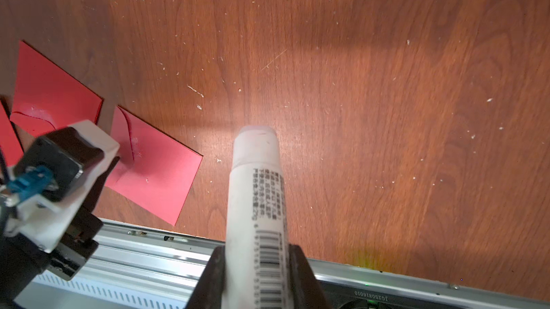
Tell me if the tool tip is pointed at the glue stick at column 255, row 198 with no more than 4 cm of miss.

yep

